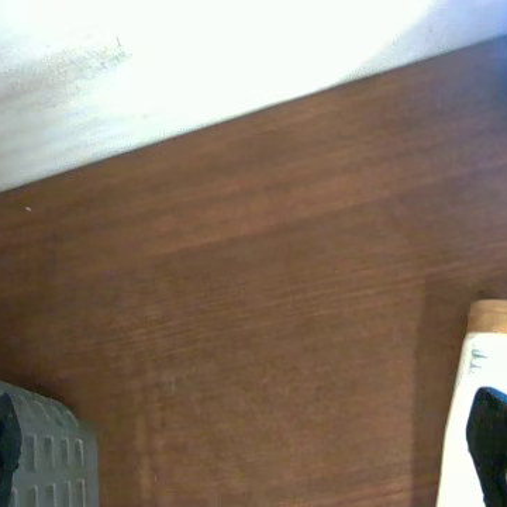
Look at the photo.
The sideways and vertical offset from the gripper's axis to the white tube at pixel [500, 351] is 187 mm to the right and 138 mm down.
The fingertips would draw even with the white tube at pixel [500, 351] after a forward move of 198 mm.
